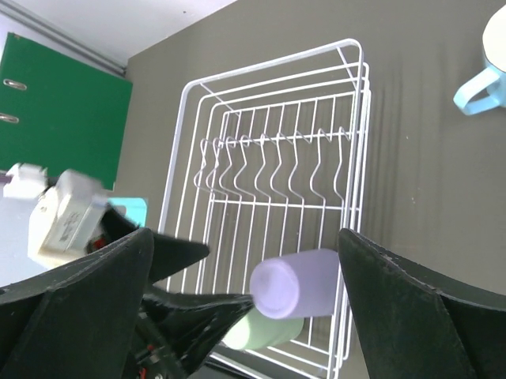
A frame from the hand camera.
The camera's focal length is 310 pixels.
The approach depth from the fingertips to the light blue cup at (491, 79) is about 17.8 centimetres.
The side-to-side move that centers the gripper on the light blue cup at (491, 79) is 22.3 centimetres right.
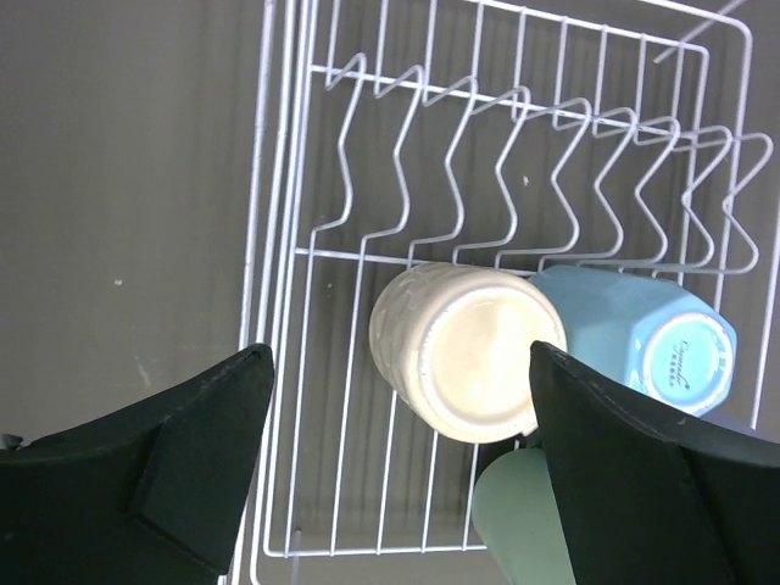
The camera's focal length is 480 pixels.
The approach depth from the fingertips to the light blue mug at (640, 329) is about 4.3 centimetres.
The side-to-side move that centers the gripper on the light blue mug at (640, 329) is 10.7 centimetres right.
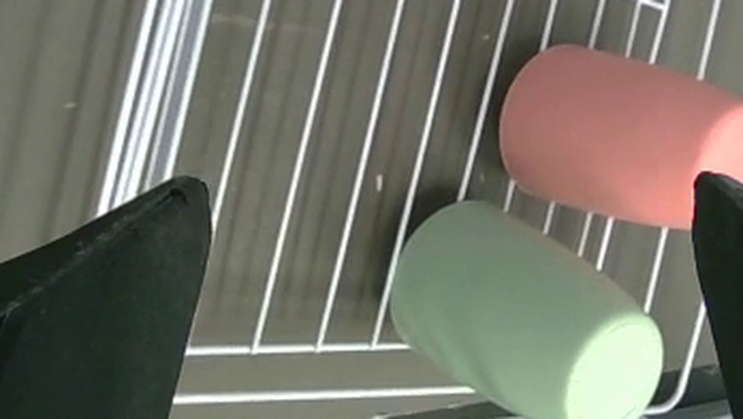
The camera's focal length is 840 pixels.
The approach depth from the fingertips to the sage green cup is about 5.7 centimetres.
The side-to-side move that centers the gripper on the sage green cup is 2.8 centimetres right.
